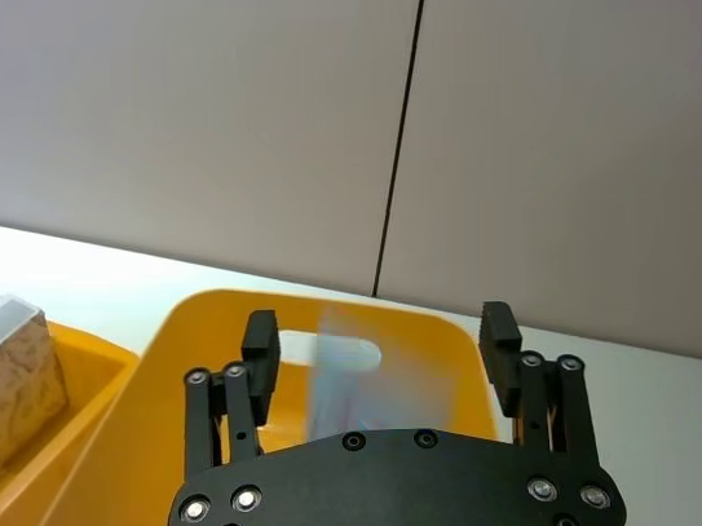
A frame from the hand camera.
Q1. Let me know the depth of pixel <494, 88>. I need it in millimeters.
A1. Approximately 406 millimeters

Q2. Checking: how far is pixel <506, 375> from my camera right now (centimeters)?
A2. Approximately 16.0 centimeters

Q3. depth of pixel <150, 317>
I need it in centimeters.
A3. Approximately 48.3 centimeters

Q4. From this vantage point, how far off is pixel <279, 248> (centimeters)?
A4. Approximately 53.7 centimeters

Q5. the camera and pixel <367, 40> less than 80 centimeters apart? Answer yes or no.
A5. Yes

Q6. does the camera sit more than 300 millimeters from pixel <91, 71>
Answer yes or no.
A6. Yes

